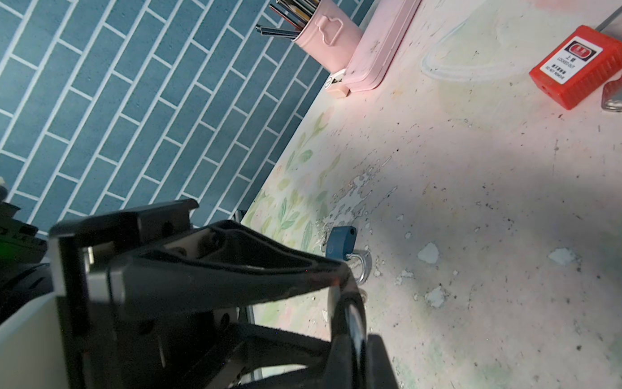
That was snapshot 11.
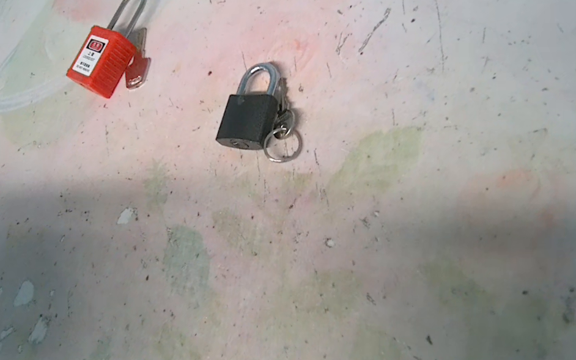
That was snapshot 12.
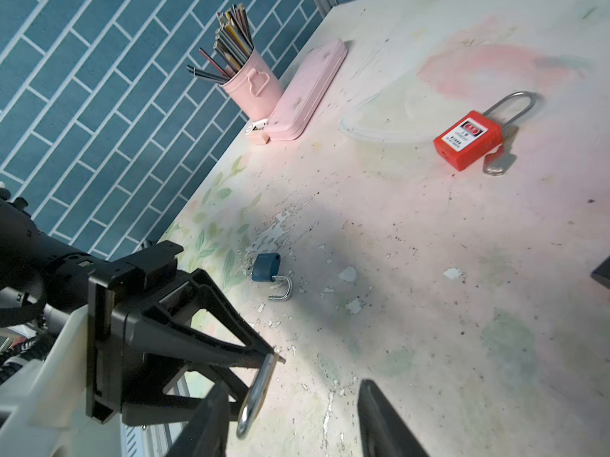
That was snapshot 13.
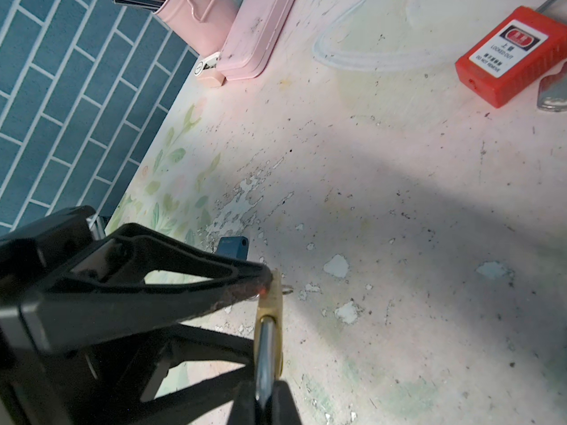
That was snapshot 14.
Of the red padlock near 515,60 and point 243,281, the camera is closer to point 243,281.
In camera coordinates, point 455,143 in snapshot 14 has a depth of 0.227 m.
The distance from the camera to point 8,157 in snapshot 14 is 0.509 m.
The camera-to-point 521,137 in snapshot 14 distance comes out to 0.204 m.
